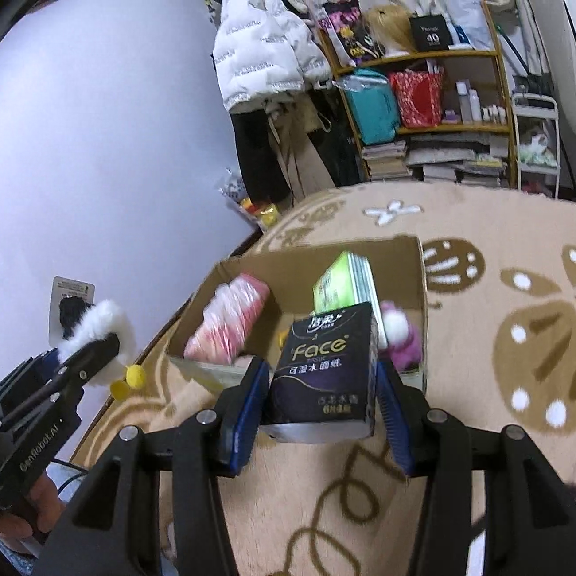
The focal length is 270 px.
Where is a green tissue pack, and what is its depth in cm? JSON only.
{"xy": [345, 283], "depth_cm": 19.3}
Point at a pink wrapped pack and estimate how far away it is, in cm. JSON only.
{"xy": [230, 318], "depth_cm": 28.5}
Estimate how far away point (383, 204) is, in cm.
52.5
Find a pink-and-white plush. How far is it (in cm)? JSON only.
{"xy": [400, 336], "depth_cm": 18.4}
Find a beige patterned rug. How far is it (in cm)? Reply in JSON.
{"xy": [543, 332], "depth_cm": 23.3}
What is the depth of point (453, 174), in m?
1.012
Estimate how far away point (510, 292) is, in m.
0.287
